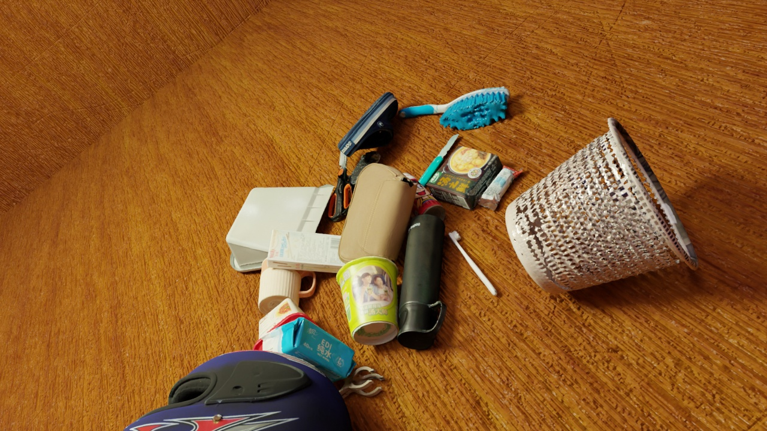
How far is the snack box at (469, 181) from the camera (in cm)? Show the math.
Endpoints: (482, 150), (446, 202)
Real size ≈ 12.4 cm
Apparent size = √((482 − 446)² + (202 − 150)²) = 63 px
Focal length ≈ 550 px
Distance from the camera = focal length × real size ÷ apparent size = 550 × 12.4 ÷ 63 = 108.3 cm
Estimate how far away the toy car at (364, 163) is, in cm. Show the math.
Endpoints: (349, 181), (378, 153)
Real size ≈ 9.6 cm
Apparent size = √((378 − 349)² + (181 − 153)²) = 40 px
Distance from the camera = focal length × real size ÷ apparent size = 550 × 9.6 ÷ 40 = 132.0 cm
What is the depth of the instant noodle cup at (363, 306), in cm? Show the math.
Endpoints: (367, 256), (367, 345)
Real size ≈ 15.3 cm
Apparent size = 345 − 256 = 89 px
Distance from the camera = focal length × real size ÷ apparent size = 550 × 15.3 ÷ 89 = 94.6 cm
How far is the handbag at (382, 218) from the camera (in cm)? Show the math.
Endpoints: (375, 163), (347, 262)
Real size ≈ 19.8 cm
Apparent size = √((375 − 347)² + (262 − 163)²) = 103 px
Distance from the camera = focal length × real size ÷ apparent size = 550 × 19.8 ÷ 103 = 105.7 cm
